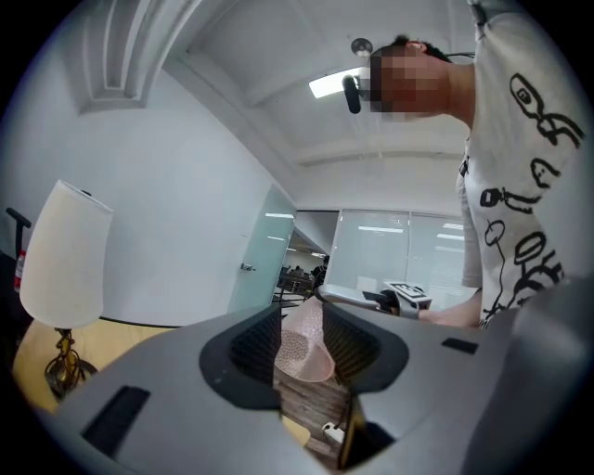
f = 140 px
- Is the distance from the camera to point (x=221, y=129) smaller than the distance from the camera to point (x=416, y=144)? (yes/no)
- yes
- Nearer to camera: point (x=420, y=180), or point (x=213, y=133)? Answer in a sentence.
- It looks like point (x=213, y=133) is nearer.
- I'd like to know the distance between point (x=420, y=180) and point (x=263, y=221). [centimeters] Tell me briefly.
- Looks like 278 cm.
- How far is point (x=398, y=250) from point (x=321, y=112) (centimeters)? Tell me briefly.
- Looks like 250 cm.
- what is distance between point (x=416, y=144) and point (x=213, y=133)
[centimeters] Tell me briefly.
- Approximately 310 cm.
- Could you estimate how far point (x=398, y=250) is from the camera (centimeters)? Tell me briefly.
- 177 cm from the camera.
- Checking: how far is point (x=263, y=221) from my camera right now (centimeters)? Answer in a sentence.
- That's 216 cm.
